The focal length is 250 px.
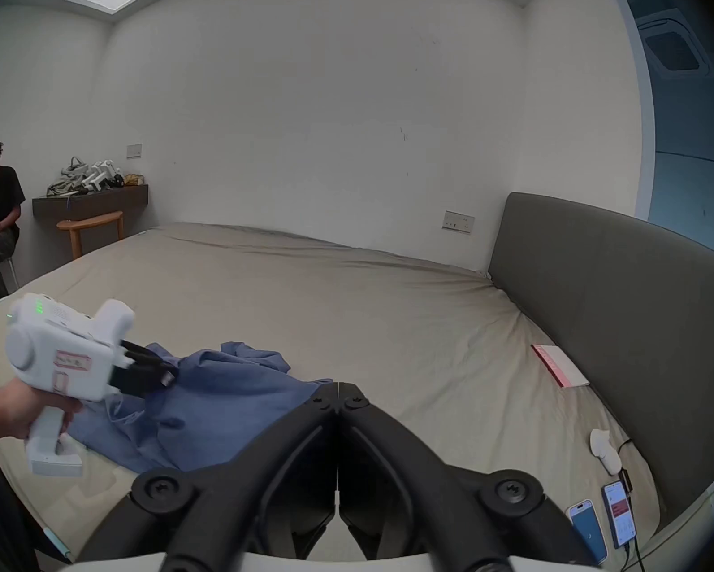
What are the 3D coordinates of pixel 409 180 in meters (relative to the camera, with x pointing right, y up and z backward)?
(0.284, 0.552, -1.244)

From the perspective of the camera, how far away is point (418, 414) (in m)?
0.44

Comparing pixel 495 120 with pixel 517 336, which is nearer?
pixel 517 336

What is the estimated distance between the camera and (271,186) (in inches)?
50.32

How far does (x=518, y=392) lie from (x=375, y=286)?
2.002 feet

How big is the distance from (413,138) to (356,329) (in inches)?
41.07

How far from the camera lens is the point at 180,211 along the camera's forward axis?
1343mm

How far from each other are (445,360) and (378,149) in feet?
3.51

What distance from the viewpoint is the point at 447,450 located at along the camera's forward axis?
1.205ft

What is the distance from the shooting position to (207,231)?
1.23 meters

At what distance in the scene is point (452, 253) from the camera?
54.56 inches

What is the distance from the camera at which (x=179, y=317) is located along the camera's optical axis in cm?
55.1

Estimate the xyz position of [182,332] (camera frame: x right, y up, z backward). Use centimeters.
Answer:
(-41.3, -11.5, -50.4)

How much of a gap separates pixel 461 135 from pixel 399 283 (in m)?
0.88

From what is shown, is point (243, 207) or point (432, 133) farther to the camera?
point (243, 207)

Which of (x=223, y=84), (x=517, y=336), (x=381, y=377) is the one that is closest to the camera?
(x=381, y=377)

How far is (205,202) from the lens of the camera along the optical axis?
1316mm

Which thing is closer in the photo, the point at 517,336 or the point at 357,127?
the point at 517,336

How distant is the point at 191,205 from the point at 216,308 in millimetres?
1115

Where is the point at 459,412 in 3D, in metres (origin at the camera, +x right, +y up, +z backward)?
(0.211, -0.256, -0.452)

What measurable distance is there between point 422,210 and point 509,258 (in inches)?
20.73

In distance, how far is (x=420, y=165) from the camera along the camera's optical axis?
3.972 feet

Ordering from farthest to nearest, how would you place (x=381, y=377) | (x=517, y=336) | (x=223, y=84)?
(x=223, y=84)
(x=517, y=336)
(x=381, y=377)
